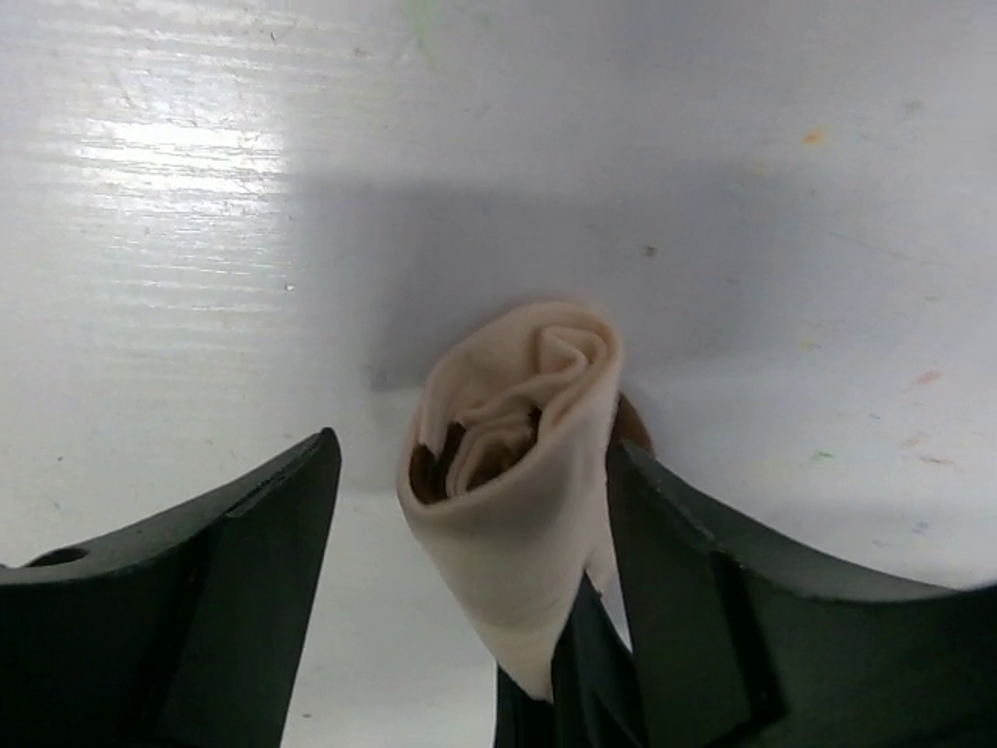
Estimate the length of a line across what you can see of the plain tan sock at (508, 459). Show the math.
Actual size ~ 9.8 cm
Edges: (501, 666), (514, 311)
Size in the image = sqrt((514 - 501)**2 + (666 - 311)**2) = 355 px
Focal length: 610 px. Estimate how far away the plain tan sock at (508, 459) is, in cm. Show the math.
Depth = focal length * actual size / size in the image = 610 * 9.8 / 355 = 16.8 cm
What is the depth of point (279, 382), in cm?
16.5
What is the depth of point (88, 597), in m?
0.060
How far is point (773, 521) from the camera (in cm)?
21.8
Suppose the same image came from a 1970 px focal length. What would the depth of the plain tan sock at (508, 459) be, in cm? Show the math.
Depth = focal length * actual size / size in the image = 1970 * 9.8 / 355 = 54.4 cm
